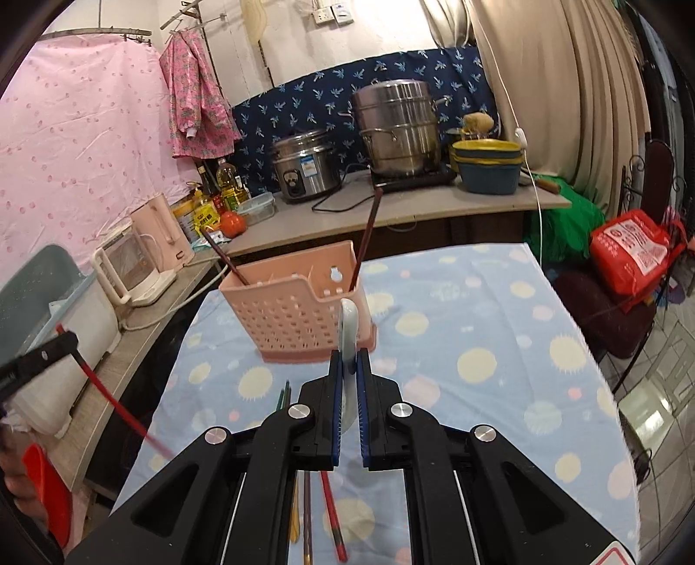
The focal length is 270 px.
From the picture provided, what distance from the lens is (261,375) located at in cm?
39.0

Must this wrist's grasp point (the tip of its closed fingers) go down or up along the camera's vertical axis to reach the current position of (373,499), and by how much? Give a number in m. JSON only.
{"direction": "down", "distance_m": 0.170}

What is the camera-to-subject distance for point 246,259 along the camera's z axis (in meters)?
0.841

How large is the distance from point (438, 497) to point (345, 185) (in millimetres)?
1117

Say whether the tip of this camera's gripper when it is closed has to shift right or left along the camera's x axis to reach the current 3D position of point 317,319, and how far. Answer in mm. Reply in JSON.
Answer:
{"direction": "left", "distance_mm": 42}

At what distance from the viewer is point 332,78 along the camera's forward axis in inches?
34.69

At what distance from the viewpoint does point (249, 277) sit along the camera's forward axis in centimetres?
38.6

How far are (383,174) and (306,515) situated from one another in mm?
909

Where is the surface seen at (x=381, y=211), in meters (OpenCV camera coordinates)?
(0.090, -0.226, 0.727)

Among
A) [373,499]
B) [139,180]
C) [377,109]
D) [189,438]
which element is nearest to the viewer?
[373,499]

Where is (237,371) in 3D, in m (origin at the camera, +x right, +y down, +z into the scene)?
(-0.185, 0.131, 0.408)

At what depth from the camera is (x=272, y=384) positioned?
37.1cm

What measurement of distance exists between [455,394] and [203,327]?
0.522m

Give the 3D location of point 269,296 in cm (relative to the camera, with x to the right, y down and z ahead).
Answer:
(-9.9, 0.5, 32.3)

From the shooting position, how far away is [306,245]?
77.5 centimetres

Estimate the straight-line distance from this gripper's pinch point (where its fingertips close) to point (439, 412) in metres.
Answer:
0.201

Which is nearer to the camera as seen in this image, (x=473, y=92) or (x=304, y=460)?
(x=304, y=460)

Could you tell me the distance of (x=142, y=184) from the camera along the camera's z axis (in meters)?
0.782

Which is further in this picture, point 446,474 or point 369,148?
point 369,148

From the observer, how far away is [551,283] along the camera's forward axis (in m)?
0.817

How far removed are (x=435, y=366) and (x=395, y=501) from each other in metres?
0.177

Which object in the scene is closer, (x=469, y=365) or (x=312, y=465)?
(x=312, y=465)

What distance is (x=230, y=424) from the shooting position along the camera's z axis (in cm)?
32.3

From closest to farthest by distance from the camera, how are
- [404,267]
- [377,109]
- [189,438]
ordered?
[189,438] < [404,267] < [377,109]

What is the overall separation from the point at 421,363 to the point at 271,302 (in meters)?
0.209

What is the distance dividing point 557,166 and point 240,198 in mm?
1399

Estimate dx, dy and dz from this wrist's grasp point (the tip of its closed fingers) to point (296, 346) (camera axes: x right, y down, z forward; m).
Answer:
(-0.078, 0.041, 0.248)
